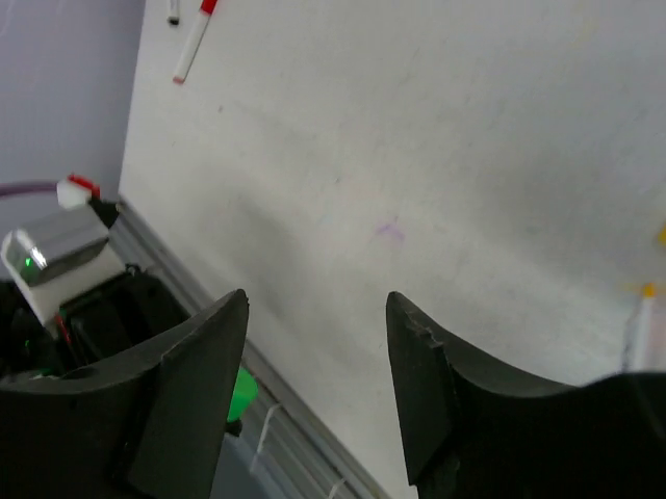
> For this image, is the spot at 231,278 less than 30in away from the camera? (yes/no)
Yes
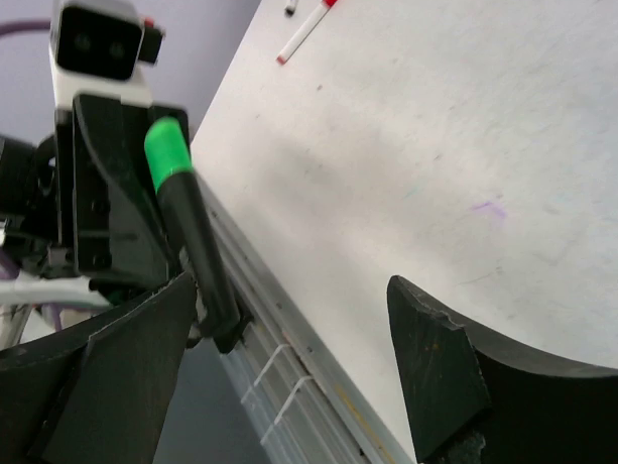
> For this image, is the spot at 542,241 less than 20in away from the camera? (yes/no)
Yes
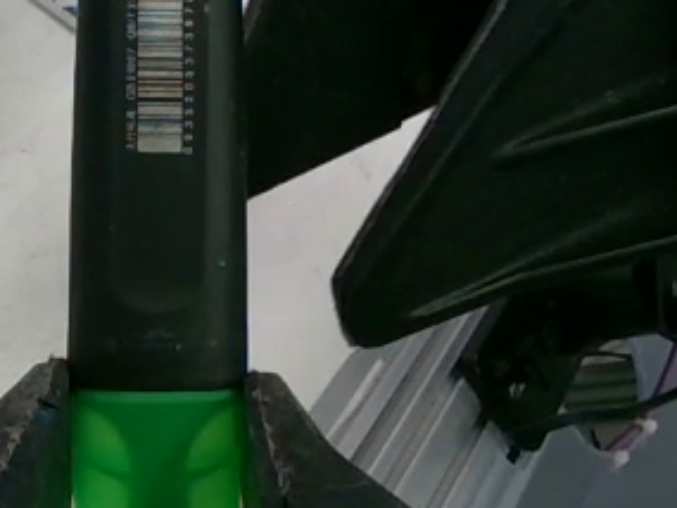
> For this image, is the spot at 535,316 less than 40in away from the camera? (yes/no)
Yes
